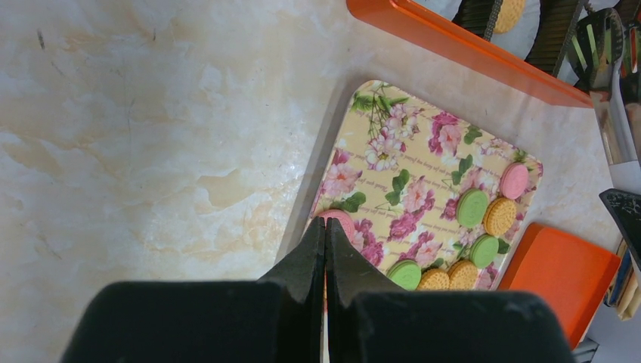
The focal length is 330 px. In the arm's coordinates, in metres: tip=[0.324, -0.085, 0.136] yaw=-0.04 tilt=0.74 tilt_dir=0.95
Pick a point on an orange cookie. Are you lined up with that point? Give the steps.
Orange cookie: pixel (500, 217)
Going straight down, the gripper lands at: (254, 169)
Gap right in the picture ≈ 0.289 m
Gap up in the picture ≈ -0.085 m
Picture right, in the arm's axes = (cos(yaw), sin(yaw)) = (cos(-0.04), sin(-0.04)) = (0.999, -0.040)
Picture up, in the arm's axes = (-sin(yaw), cos(yaw)) = (0.040, 0.999)
Move = gap right * picture right + gap up * picture up = 0.289 * (0.999, -0.040) + (-0.085) * (0.040, 0.999) = (0.285, -0.096) m
New position = tip + move = (0.324, -0.085) + (0.285, -0.096) = (0.609, -0.181) m
Length of the move = sqrt(0.285^2 + (-0.096)^2) = 0.301 m
Lined up (within 0.02 m)? 0.301 >= 0.02, so no
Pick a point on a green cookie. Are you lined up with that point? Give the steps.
Green cookie: pixel (472, 202)
Going straight down, the gripper lands at: (254, 169)
Gap right in the picture ≈ 0.239 m
Gap up in the picture ≈ -0.059 m
Picture right, in the arm's axes = (cos(yaw), sin(yaw)) = (cos(-0.04), sin(-0.04)) = (0.999, -0.040)
Picture up, in the arm's axes = (-sin(yaw), cos(yaw)) = (0.040, 0.999)
Move = gap right * picture right + gap up * picture up = 0.239 * (0.999, -0.040) + (-0.059) * (0.040, 0.999) = (0.236, -0.069) m
New position = tip + move = (0.324, -0.085) + (0.236, -0.069) = (0.560, -0.154) m
Length of the move = sqrt(0.236^2 + (-0.069)^2) = 0.246 m
Lined up (within 0.02 m)? 0.246 >= 0.02, so no
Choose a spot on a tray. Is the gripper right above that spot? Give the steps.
Tray: pixel (413, 155)
Going straight down, the gripper lands at: (254, 169)
Gap right in the picture ≈ 0.152 m
Gap up in the picture ≈ 0.000 m
Picture right, in the arm's axes = (cos(yaw), sin(yaw)) = (cos(-0.04), sin(-0.04)) = (0.999, -0.040)
Picture up, in the arm's axes = (-sin(yaw), cos(yaw)) = (0.040, 0.999)
Move = gap right * picture right + gap up * picture up = 0.152 * (0.999, -0.040) + 0.000 * (0.040, 0.999) = (0.152, -0.006) m
New position = tip + move = (0.324, -0.085) + (0.152, -0.006) = (0.476, -0.091) m
Length of the move = sqrt(0.152^2 + (-0.006)^2) = 0.152 m
Lined up (within 0.02 m)? 0.152 >= 0.02, so no
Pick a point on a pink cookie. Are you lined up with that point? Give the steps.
Pink cookie: pixel (515, 178)
Going straight down, the gripper lands at: (254, 169)
Gap right in the picture ≈ 0.312 m
Gap up in the picture ≈ -0.040 m
Picture right, in the arm's axes = (cos(yaw), sin(yaw)) = (cos(-0.04), sin(-0.04)) = (0.999, -0.040)
Picture up, in the arm's axes = (-sin(yaw), cos(yaw)) = (0.040, 0.999)
Move = gap right * picture right + gap up * picture up = 0.312 * (0.999, -0.040) + (-0.040) * (0.040, 0.999) = (0.310, -0.052) m
New position = tip + move = (0.324, -0.085) + (0.310, -0.052) = (0.634, -0.137) m
Length of the move = sqrt(0.310^2 + (-0.052)^2) = 0.314 m
Lined up (within 0.02 m)? 0.314 >= 0.02, so no
